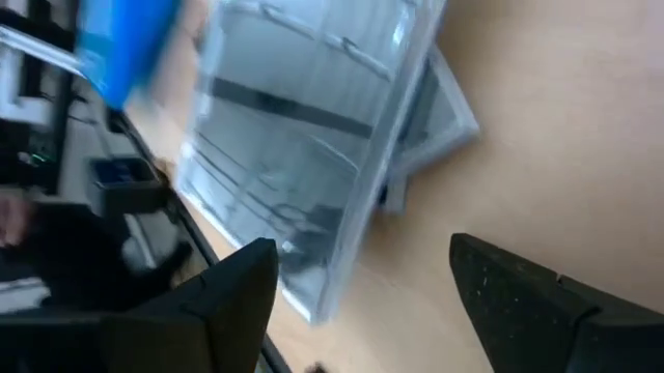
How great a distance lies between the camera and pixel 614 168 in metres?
0.089

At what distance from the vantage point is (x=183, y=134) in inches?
10.67

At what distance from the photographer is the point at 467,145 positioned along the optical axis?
11.6 cm

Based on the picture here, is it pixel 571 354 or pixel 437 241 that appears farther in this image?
pixel 437 241

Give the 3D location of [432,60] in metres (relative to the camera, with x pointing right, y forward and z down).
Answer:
(0.034, 0.115, -0.044)

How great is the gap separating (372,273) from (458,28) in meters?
0.099

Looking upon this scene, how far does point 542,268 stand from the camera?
7.9 centimetres

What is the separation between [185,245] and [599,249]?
246mm

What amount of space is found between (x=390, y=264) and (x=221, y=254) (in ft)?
0.425

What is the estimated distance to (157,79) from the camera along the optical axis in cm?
31.7

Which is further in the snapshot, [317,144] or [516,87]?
[317,144]

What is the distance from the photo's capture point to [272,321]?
0.602ft

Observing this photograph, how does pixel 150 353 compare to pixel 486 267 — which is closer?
pixel 150 353

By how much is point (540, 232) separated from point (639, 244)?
2.2 centimetres

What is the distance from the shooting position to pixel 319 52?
146mm

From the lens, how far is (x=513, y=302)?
76 mm

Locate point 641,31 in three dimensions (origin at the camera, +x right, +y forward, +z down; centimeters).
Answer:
(7.9, 8.7, -4.0)

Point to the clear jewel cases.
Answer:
[301, 155]
